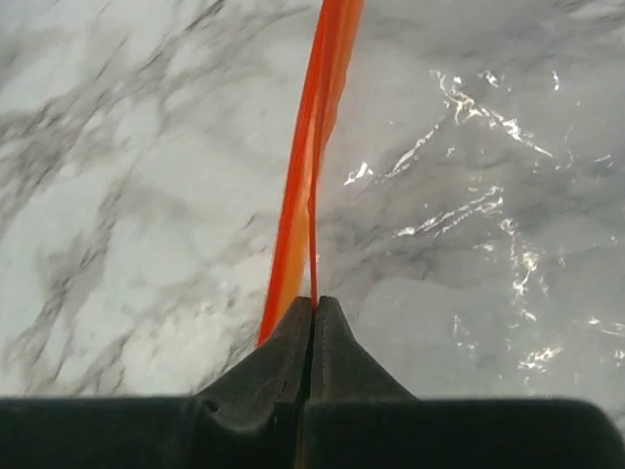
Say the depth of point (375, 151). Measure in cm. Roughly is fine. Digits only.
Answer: 24
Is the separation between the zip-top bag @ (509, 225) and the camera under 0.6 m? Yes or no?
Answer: Yes
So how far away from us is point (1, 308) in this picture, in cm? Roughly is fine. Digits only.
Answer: 29
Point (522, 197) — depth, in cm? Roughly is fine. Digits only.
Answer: 23
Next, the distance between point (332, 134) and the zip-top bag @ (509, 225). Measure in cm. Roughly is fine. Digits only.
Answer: 9
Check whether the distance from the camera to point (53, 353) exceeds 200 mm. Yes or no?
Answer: Yes
